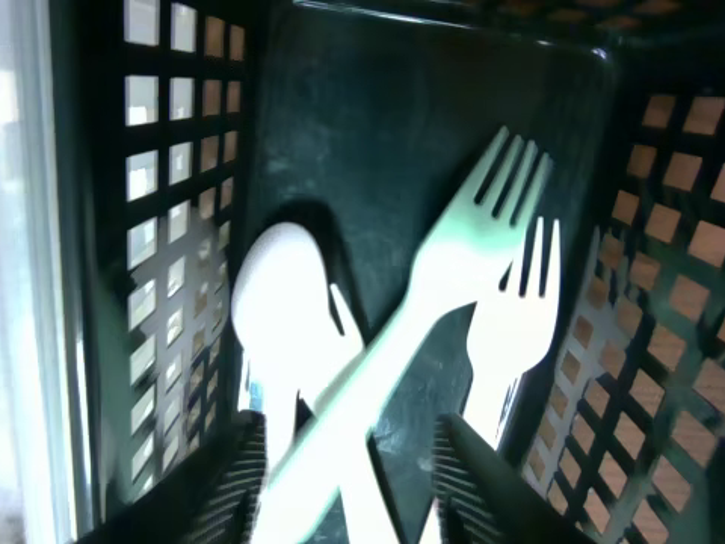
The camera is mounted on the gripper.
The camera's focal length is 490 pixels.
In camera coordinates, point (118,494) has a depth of 92 millimetres.
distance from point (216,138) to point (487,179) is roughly 74 millimetres
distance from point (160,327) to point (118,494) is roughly 33 millimetres
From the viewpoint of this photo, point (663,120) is 118 millimetres away.
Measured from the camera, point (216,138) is 113 millimetres away.
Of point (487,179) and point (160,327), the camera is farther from point (487,179).
